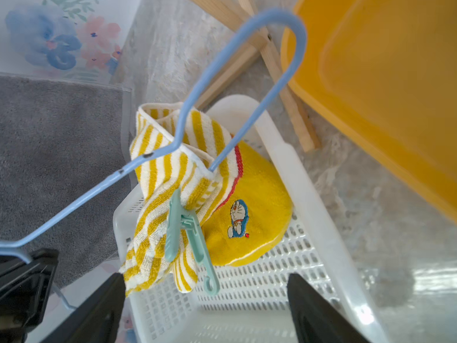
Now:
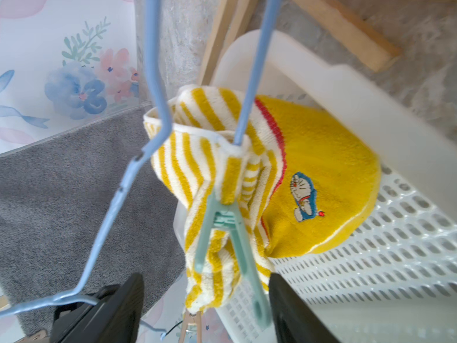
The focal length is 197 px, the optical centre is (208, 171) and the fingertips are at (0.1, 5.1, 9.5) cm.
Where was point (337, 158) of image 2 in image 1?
[269, 198]
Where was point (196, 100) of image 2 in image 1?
[193, 120]
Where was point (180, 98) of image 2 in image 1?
[178, 111]
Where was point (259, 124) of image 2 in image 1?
[231, 156]
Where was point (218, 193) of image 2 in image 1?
[185, 200]
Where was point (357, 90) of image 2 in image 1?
[293, 162]
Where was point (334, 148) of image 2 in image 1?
[269, 191]
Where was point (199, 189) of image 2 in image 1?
[161, 186]
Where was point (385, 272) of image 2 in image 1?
[274, 289]
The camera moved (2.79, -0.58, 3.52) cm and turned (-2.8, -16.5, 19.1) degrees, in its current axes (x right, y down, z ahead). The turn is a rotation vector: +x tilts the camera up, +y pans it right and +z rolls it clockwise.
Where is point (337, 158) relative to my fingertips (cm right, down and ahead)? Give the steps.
Match in image 1: (269, 198)
Lens distortion: small
Corrected for the turn = (269, 198) rotated by (2.8, 16.5, -19.1) degrees = (343, 157)
Shift in x = 343 - 337 = 6 px, too small to triangulate
Depth by eye ≈ 14.4 cm
Right of the camera = (x - centre x) * depth / focal length = (337 - 208) * 14.4 / 197 = 9.4 cm
Down from the camera = (y - centre y) * depth / focal length = (158 - 171) * 14.4 / 197 = -1.0 cm
Offset = (right, down, depth) - fingertips = (9.4, -1.0, 14.4) - (0.1, 5.1, 9.5) = (9.3, -6.1, 4.9) cm
If I closed now, would that point be between the fingertips? no
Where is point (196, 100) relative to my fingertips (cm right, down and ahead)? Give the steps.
Match in image 1: (193, 120)
Lens distortion: small
Corrected for the turn = (193, 120) rotated by (2.8, 16.5, -19.1) degrees = (231, 108)
Shift in x = 231 - 196 = 35 px
Pixels from centre = 231 - 208 = 23 px
Depth = (focal length * move right - pixels from centre * move ahead) / shift = (197 * 2.79 - 23 * 3.52) / 35 = (549.63 - 80.96) / 35 = 468.67 / 35 = 13.4 cm
Right of the camera ≈ -0.8 cm
Down from the camera ≈ -4.5 cm
Offset = (right, down, depth) - fingertips = (-0.8, -4.5, 13.4) - (0.1, 5.1, 9.5) = (-0.9, -9.6, 3.9) cm
If I closed now, would that point be between the fingertips? no
